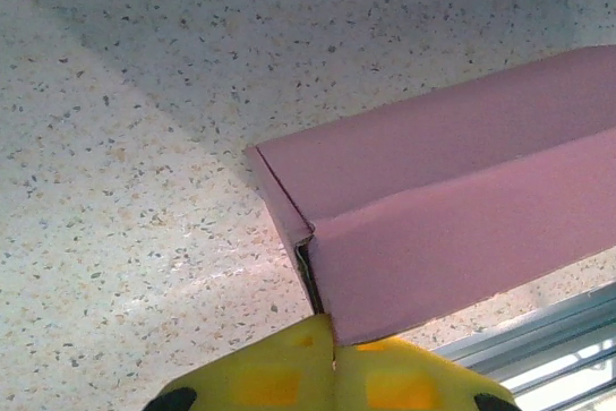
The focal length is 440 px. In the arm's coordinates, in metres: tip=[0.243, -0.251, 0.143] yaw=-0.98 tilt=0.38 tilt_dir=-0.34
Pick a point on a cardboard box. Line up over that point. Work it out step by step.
Cardboard box: pixel (421, 206)
Spot straight below the gripper: (251, 189)
Error right in the picture ≈ 0.024 m
Error up in the picture ≈ 0.025 m, after correcting for the viewing angle (in raw pixels, the point is below the landing spot)
Picture right, in the arm's axes = (cos(yaw), sin(yaw)) = (cos(-0.98), sin(-0.98)) = (0.557, -0.830)
Picture up, in the arm's axes = (-sin(yaw), cos(yaw)) = (0.830, 0.557)
Move = error right × picture right + error up × picture up = 0.024 × (0.557, -0.830) + 0.025 × (0.830, 0.557) = (0.034, -0.006) m
Target = tip + move = (0.243, -0.251) + (0.034, -0.006) = (0.277, -0.257) m
Distance to move = √(0.034² + (-0.006)²) = 0.035 m
Already lined up (within 0.02 m)? 0.035 ≥ 0.02, so no
